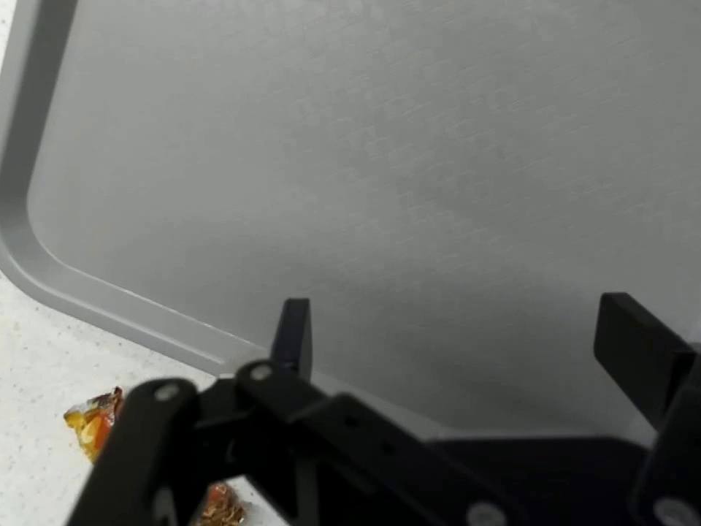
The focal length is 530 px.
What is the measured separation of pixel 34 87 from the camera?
0.277 metres

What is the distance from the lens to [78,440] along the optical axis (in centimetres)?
32.4

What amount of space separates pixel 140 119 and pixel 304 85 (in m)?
0.090

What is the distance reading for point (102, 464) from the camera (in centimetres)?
8.6

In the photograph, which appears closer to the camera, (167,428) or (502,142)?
(167,428)

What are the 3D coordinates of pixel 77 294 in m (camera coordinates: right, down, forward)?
(-0.156, 0.018, 0.305)

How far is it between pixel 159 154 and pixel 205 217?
41 mm

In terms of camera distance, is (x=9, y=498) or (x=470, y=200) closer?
(x=470, y=200)

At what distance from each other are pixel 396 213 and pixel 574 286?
108 mm

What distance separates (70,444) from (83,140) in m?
0.197

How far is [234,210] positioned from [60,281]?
4.32 inches

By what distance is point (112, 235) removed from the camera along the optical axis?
305 millimetres

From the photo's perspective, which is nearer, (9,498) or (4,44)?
(4,44)

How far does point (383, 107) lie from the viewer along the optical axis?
0.276m

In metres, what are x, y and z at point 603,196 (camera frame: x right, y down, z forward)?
(0.134, -0.036, 0.282)

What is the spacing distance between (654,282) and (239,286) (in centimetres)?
23.3

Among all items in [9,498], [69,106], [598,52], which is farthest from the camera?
[9,498]

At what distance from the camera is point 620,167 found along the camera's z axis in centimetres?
27.7

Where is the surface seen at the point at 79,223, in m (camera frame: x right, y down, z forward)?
(-0.155, -0.022, 0.304)

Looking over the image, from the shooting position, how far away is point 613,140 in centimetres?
27.4

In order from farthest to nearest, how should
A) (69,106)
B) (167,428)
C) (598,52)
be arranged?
(69,106) > (598,52) > (167,428)

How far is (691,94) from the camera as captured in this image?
26.5 cm

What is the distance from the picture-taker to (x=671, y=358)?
0.121 meters
